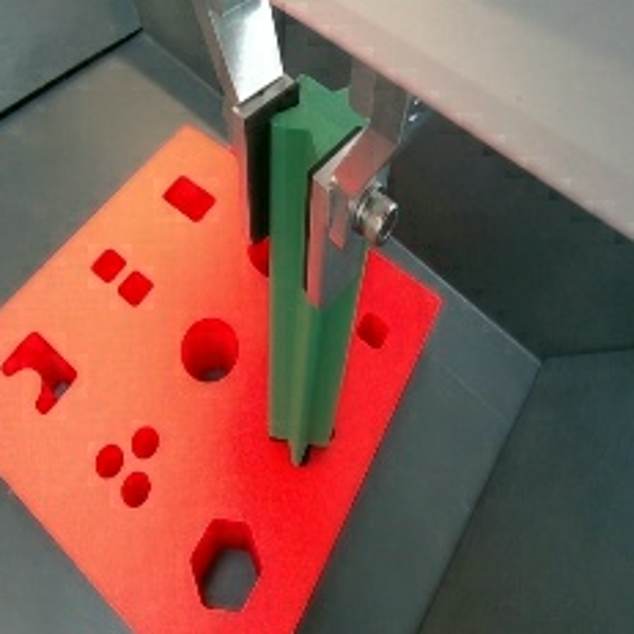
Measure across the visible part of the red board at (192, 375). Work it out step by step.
Physical size: about 22.7 cm
Opposite edges: (63, 247), (342, 523)
Size in the image = sqrt((342 - 63)^2 + (523 - 247)^2) = 392 px
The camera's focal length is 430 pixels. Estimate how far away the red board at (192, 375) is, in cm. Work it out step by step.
Depth = focal length * physical size / size in the image = 430 * 22.7 / 392 = 24.9 cm
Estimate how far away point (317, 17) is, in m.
0.083
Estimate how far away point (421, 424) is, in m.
0.308
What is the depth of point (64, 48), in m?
0.447
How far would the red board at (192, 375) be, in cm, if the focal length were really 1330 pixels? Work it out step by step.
Depth = focal length * physical size / size in the image = 1330 * 22.7 / 392 = 77.0 cm
